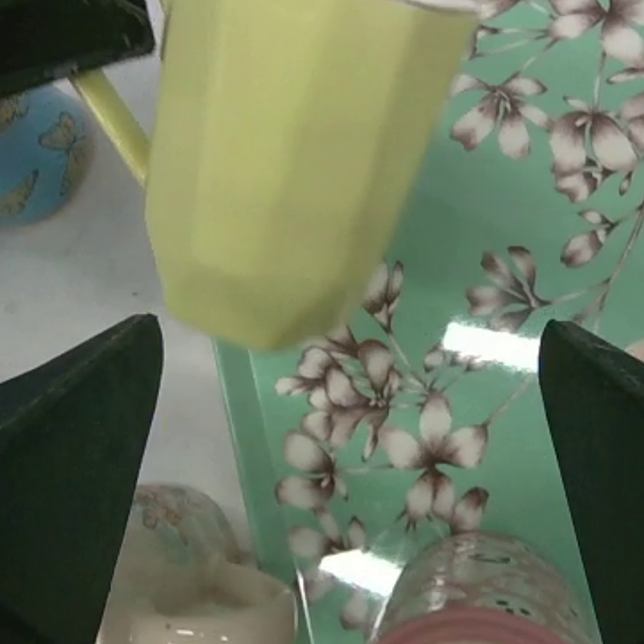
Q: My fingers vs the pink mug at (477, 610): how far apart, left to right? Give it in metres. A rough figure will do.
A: Right by 0.04 metres
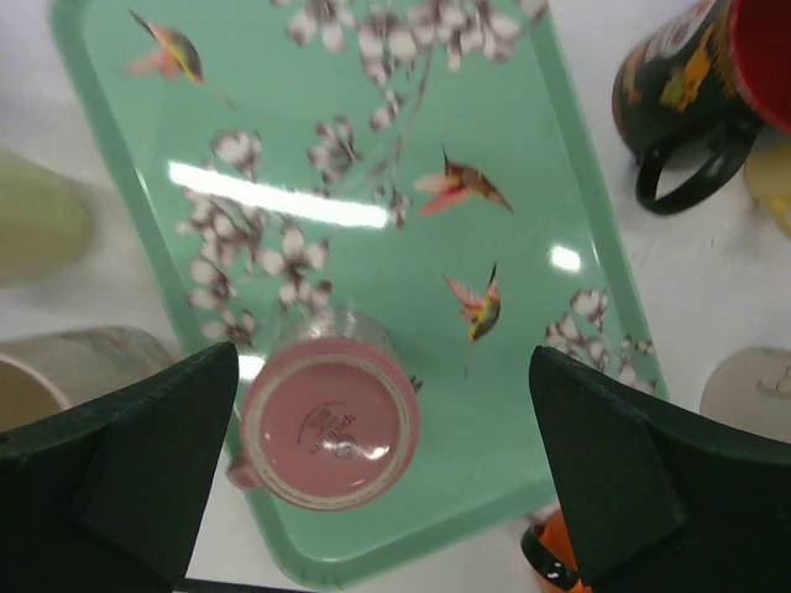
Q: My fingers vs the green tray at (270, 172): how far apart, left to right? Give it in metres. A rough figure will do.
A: Left by 0.08 metres
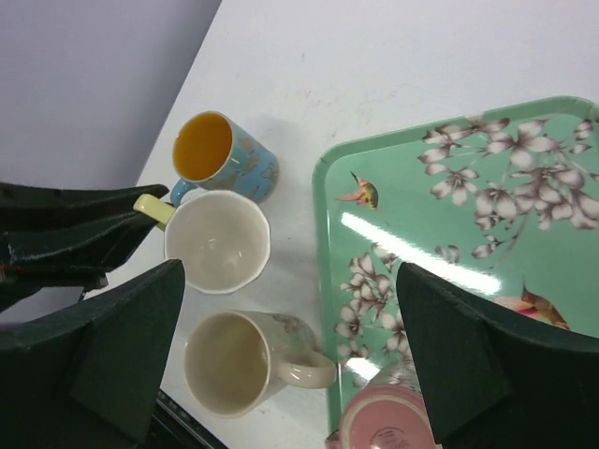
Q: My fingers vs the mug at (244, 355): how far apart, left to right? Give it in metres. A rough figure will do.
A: Left by 0.05 metres
